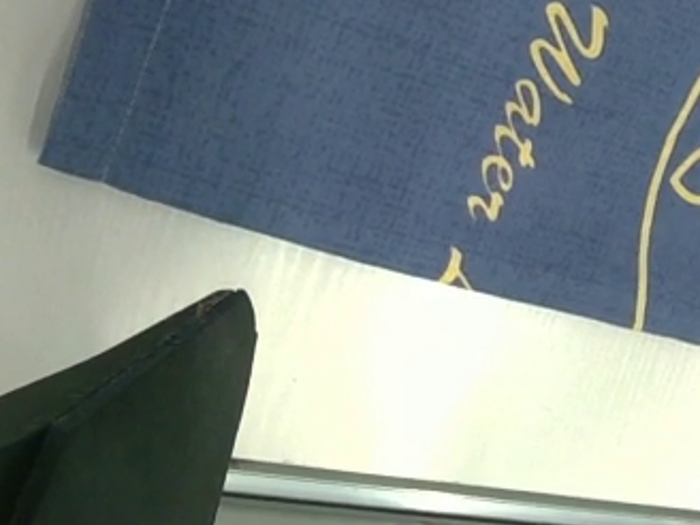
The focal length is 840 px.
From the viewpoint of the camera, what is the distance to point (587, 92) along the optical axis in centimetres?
29.2

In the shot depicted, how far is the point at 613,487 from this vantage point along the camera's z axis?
36.1 cm

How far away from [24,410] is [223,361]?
1.75 inches

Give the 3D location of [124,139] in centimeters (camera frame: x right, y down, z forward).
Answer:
(-6.9, -3.8, 27.0)

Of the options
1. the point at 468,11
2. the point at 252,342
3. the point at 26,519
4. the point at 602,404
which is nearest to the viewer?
the point at 26,519

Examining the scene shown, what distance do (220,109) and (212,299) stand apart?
0.473 feet

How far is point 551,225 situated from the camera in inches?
12.11

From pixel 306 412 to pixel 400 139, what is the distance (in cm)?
10.8

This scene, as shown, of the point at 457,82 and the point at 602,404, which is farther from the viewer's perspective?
the point at 602,404

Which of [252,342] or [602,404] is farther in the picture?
[602,404]

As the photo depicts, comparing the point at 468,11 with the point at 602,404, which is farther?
the point at 602,404

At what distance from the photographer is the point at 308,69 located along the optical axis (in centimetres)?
27.4

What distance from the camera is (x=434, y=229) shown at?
0.982 ft

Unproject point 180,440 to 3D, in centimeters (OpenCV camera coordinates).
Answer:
(-2.3, 2.4, 12.3)

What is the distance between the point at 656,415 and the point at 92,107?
254 mm

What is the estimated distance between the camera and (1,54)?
26.0 cm

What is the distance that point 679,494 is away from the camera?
37.0 cm

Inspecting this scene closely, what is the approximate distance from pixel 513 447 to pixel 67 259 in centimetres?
18.4

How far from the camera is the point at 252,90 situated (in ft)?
0.897

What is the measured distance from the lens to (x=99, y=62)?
26.1 cm

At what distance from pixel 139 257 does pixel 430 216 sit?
98 mm

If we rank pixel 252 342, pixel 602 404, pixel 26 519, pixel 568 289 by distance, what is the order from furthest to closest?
pixel 602 404 > pixel 568 289 > pixel 252 342 > pixel 26 519

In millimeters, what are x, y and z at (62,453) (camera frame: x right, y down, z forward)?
(-29, 19, 93)
